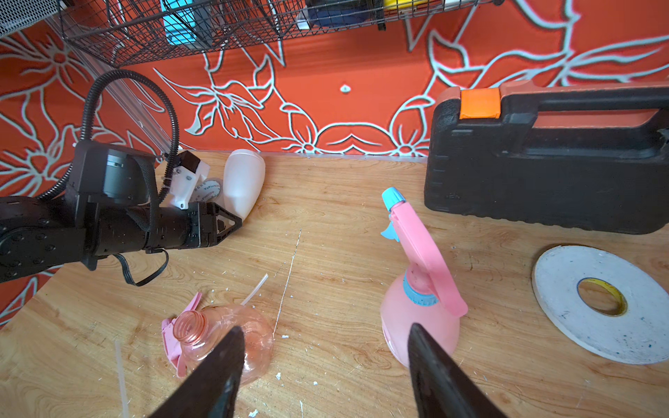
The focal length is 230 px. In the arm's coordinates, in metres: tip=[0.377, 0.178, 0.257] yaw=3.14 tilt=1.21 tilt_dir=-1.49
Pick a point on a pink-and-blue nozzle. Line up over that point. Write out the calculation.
Pink-and-blue nozzle: pixel (416, 246)
Spot straight below the gripper: (373, 399)
Error right in the picture ≈ 0.052 m
Error up in the picture ≈ 0.062 m
Picture right, in the arm's axes = (cos(yaw), sin(yaw)) = (cos(3.14), sin(3.14)) = (-1.000, 0.002)
Picture up, in the arm's axes = (-sin(yaw), cos(yaw)) = (-0.002, -1.000)
Move = error right * picture right + error up * picture up = 0.052 * (-1.000, 0.002) + 0.062 * (-0.002, -1.000) = (-0.052, -0.062) m
New position = tip + move = (0.377, 0.178) + (-0.052, -0.062) = (0.325, 0.116) m
Length of the move = sqrt((-0.052)^2 + (-0.062)^2) = 0.081 m
Lined up to begin with (within 0.02 m)? 0.081 >= 0.02, so no
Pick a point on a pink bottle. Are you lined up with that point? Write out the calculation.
Pink bottle: pixel (401, 317)
Spot straight below the gripper: (373, 399)
Error right in the picture ≈ 0.040 m
Error up in the picture ≈ 0.047 m
Picture right, in the arm's axes = (cos(yaw), sin(yaw)) = (cos(3.14), sin(3.14)) = (-1.000, 0.002)
Picture up, in the arm's axes = (-sin(yaw), cos(yaw)) = (-0.002, -1.000)
Move = error right * picture right + error up * picture up = 0.040 * (-1.000, 0.002) + 0.047 * (-0.002, -1.000) = (-0.040, -0.047) m
New position = tip + move = (0.377, 0.178) + (-0.040, -0.047) = (0.337, 0.131) m
Length of the move = sqrt((-0.040)^2 + (-0.047)^2) = 0.062 m
Lined up (within 0.02 m)? 0.062 >= 0.02, so no
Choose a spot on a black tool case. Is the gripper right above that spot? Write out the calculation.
Black tool case: pixel (543, 162)
Spot straight below the gripper: (373, 399)
Error right in the picture ≈ 0.212 m
Error up in the picture ≈ 0.172 m
Picture right, in the arm's axes = (cos(yaw), sin(yaw)) = (cos(3.14), sin(3.14)) = (-1.000, 0.002)
Picture up, in the arm's axes = (-sin(yaw), cos(yaw)) = (-0.002, -1.000)
Move = error right * picture right + error up * picture up = 0.212 * (-1.000, 0.002) + 0.172 * (-0.002, -1.000) = (-0.212, -0.172) m
New position = tip + move = (0.377, 0.178) + (-0.212, -0.172) = (0.165, 0.006) m
Length of the move = sqrt((-0.212)^2 + (-0.172)^2) = 0.273 m
Lined up (within 0.02 m)? 0.273 >= 0.02, so no
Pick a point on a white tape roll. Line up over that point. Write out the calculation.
White tape roll: pixel (597, 300)
Spot straight below the gripper: (373, 399)
Error right in the picture ≈ 0.270 m
Error up in the picture ≈ 0.081 m
Picture right, in the arm's axes = (cos(yaw), sin(yaw)) = (cos(3.14), sin(3.14)) = (-1.000, 0.002)
Picture up, in the arm's axes = (-sin(yaw), cos(yaw)) = (-0.002, -1.000)
Move = error right * picture right + error up * picture up = 0.270 * (-1.000, 0.002) + 0.081 * (-0.002, -1.000) = (-0.270, -0.080) m
New position = tip + move = (0.377, 0.178) + (-0.270, -0.080) = (0.107, 0.098) m
Length of the move = sqrt((-0.270)^2 + (-0.080)^2) = 0.282 m
Lined up to begin with (within 0.02 m)? 0.282 >= 0.02, so no
